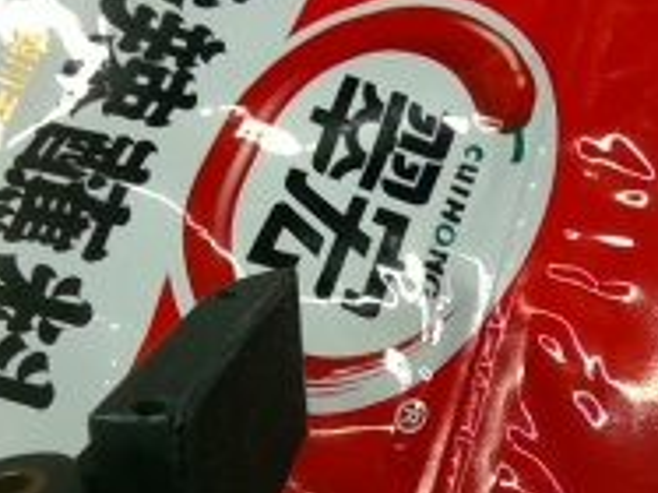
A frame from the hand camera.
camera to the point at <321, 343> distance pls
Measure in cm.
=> 12.2
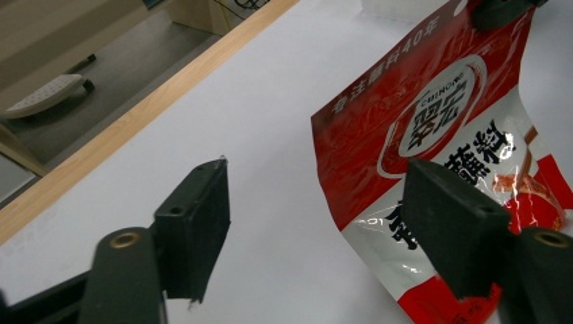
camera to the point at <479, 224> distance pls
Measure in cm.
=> 6.8
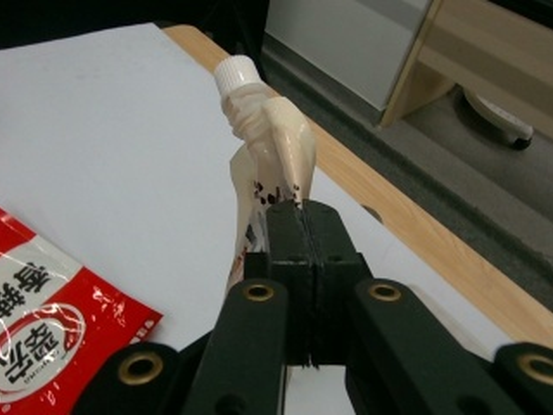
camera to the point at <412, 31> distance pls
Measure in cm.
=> 135.9
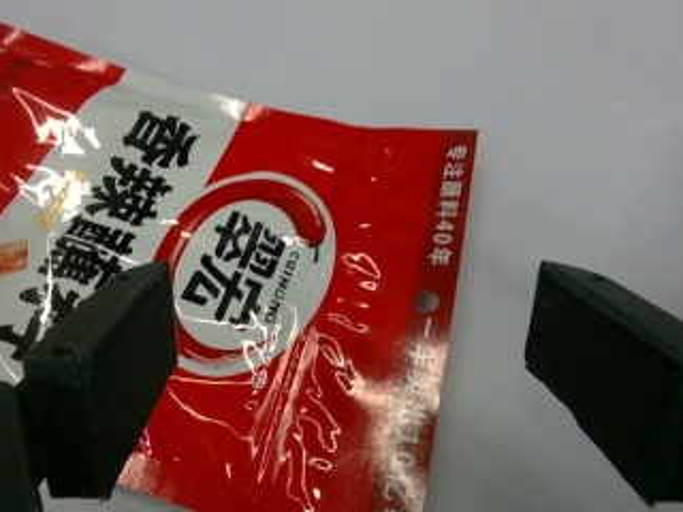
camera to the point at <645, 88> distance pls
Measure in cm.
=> 23.2
